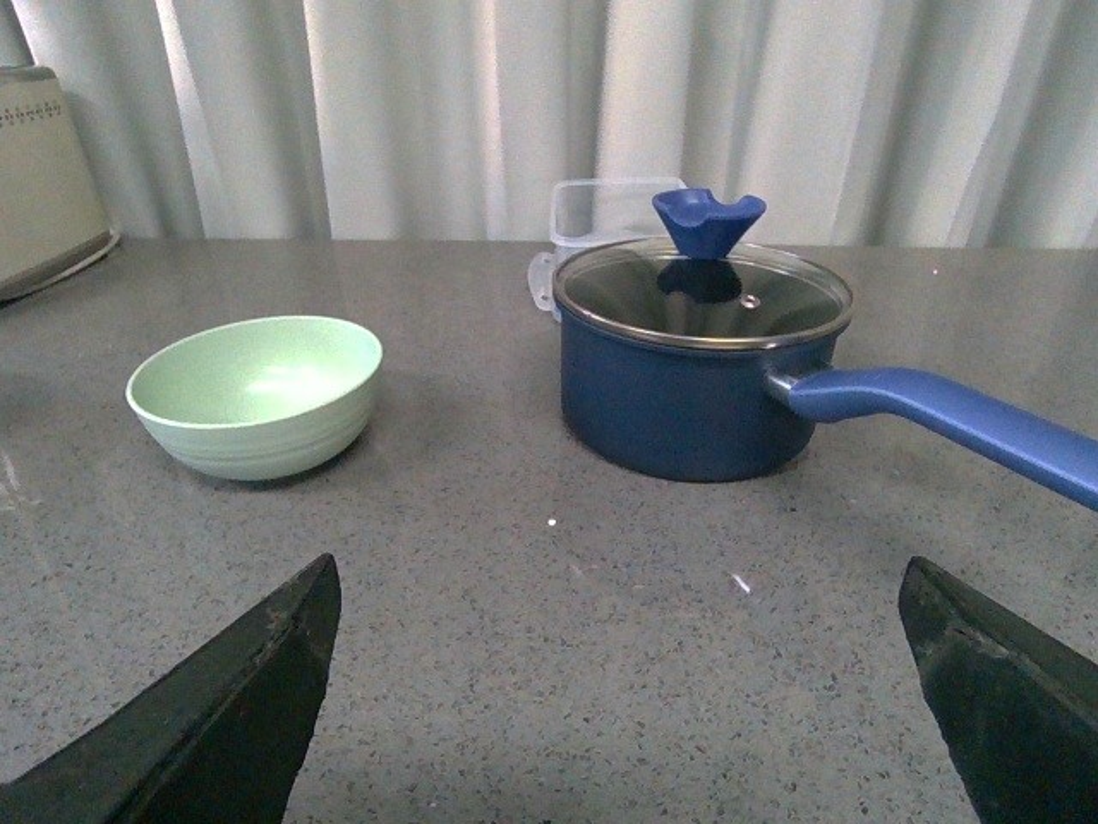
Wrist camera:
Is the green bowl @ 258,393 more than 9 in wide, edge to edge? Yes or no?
No
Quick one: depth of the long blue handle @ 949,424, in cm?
26.3 cm
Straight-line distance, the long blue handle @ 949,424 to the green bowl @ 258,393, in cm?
38.3 cm
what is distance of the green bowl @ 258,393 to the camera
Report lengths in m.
0.436 m
